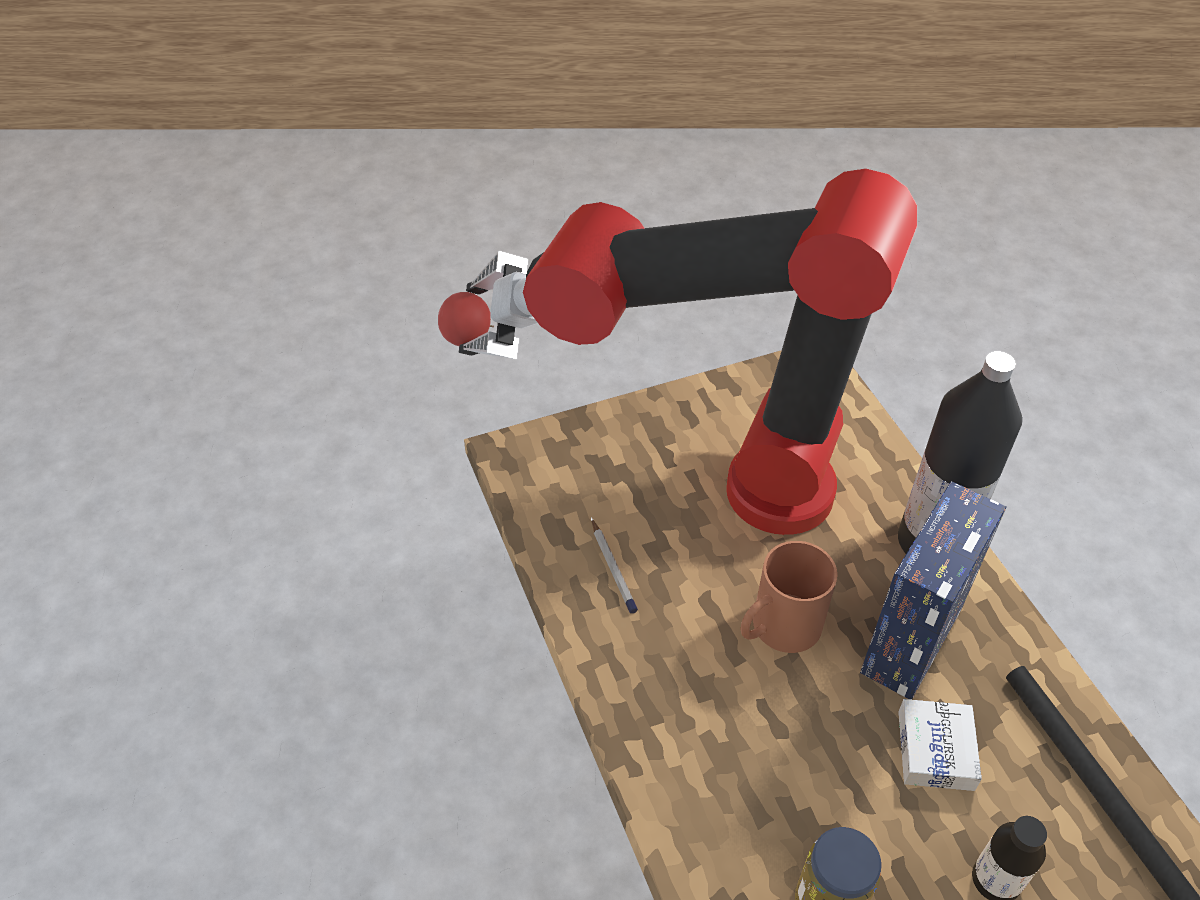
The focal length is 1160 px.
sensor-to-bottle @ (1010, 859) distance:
1.09 meters.
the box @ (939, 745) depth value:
1.23 meters.
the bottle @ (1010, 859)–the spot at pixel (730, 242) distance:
0.65 meters.
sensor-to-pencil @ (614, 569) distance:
1.40 meters.
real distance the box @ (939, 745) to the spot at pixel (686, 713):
0.27 meters.
